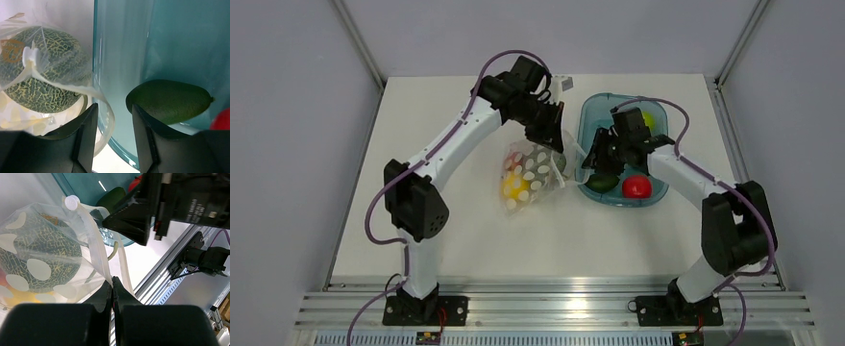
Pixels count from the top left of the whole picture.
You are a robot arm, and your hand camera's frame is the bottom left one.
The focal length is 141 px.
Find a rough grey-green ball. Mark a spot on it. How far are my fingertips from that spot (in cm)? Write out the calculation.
Where the fingertips would meet: pixel (113, 279), depth ~ 14.9 cm
Rough grey-green ball: pixel (59, 252), depth ~ 18.1 cm
Ahead = object depth - fingertip depth = 18.1 - 14.9 = 3.2 cm
Right of the fingertips ~ -7.1 cm
Down from the fingertips ~ -3.0 cm
Straight-line distance = sqrt(ahead**2 + right**2 + down**2) = sqrt(3.2**2 + (-7.1)**2 + (-3.0)**2) = 8.3 cm
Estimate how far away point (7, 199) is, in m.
0.244
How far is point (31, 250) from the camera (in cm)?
17.1
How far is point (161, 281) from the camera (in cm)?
50.7
